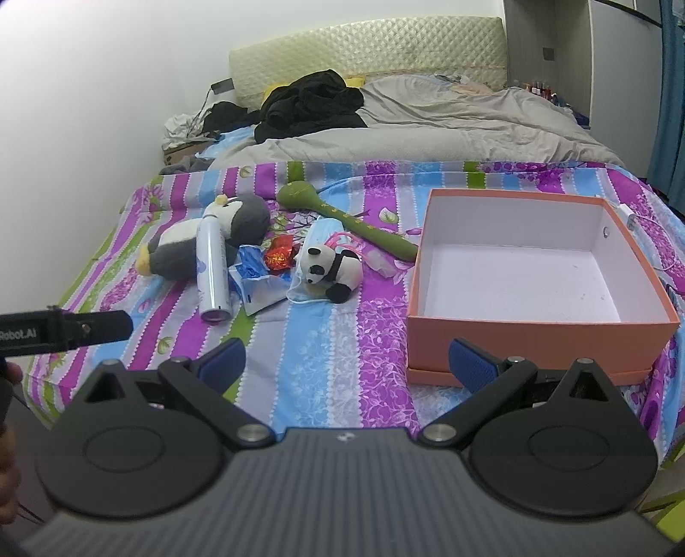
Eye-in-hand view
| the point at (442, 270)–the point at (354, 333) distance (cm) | 19.2 |
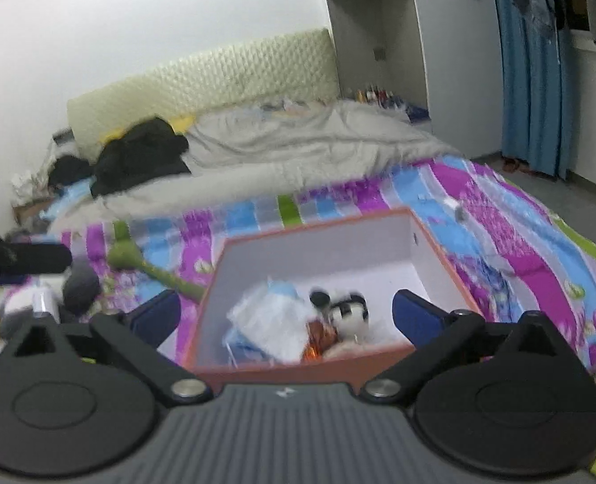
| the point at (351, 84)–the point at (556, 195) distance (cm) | 156.6 |
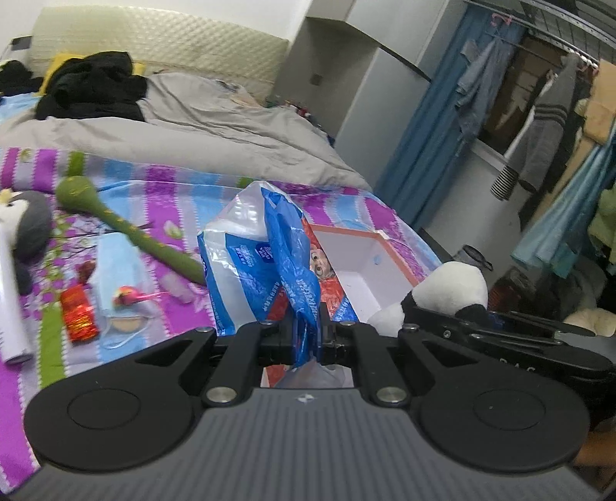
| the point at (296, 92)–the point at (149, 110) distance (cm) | 147.7 |
